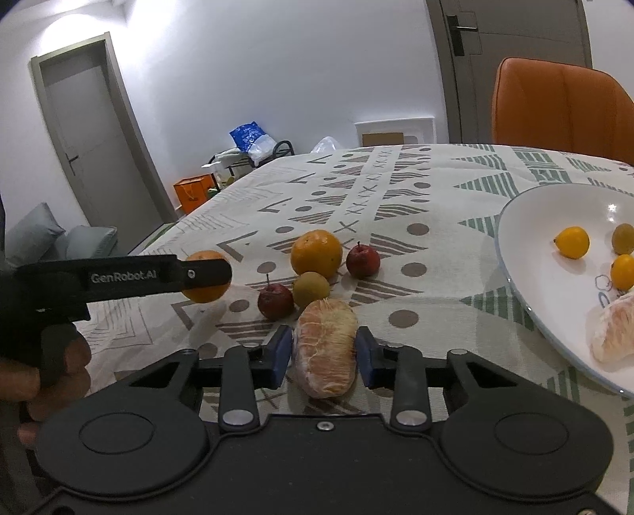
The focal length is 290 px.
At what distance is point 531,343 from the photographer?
13.1cm

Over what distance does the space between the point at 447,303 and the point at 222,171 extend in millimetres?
2064

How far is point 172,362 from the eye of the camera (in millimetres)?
78

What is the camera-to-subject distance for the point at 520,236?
0.166m

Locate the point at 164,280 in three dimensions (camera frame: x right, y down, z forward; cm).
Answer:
(-7.9, 0.9, 13.0)

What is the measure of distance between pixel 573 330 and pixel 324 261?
0.174 m

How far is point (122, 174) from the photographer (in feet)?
6.860

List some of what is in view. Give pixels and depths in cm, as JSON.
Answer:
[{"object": "desk", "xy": [436, 222], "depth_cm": 24.0}, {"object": "plate", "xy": [531, 238], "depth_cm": 17.1}]

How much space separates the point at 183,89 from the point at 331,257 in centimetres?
238.3

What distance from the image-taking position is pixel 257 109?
1.763 m

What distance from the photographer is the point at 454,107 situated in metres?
1.305

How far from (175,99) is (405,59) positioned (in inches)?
70.21

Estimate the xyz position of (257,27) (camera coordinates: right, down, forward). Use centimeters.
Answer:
(-42.4, -145.0, 137.4)

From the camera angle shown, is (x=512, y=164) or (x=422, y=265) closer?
(x=422, y=265)

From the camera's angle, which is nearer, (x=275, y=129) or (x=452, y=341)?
(x=452, y=341)

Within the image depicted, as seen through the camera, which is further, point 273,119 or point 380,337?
point 273,119

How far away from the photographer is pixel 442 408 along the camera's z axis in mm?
112

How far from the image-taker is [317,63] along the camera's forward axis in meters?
1.432
